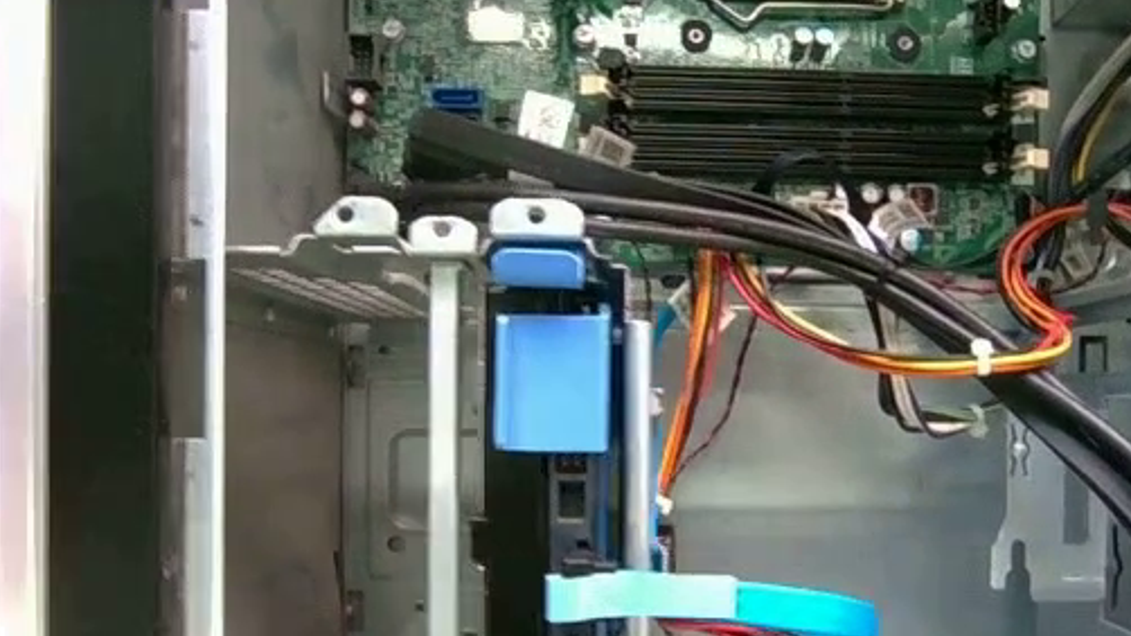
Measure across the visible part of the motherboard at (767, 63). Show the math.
True size: about 24.4 cm
Edges: (350, 63), (1042, 63)
Apparent size = 1042 - 350 = 692 px
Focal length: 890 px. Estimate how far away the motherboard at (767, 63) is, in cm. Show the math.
Depth = focal length * true size / apparent size = 890 * 24.4 / 692 = 31.4 cm
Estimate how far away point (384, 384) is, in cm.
31.9
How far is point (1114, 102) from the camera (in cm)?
32.2
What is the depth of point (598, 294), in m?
0.177
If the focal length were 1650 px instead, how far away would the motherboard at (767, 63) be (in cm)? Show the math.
Depth = focal length * true size / apparent size = 1650 * 24.4 / 692 = 58.2 cm
